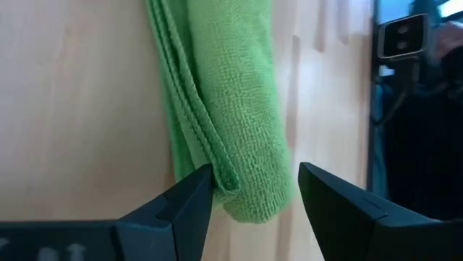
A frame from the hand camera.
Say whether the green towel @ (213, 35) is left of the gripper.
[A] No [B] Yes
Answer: B
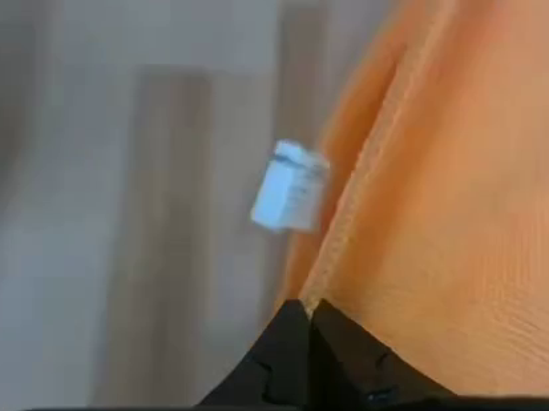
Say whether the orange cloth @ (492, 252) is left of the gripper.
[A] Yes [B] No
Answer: B
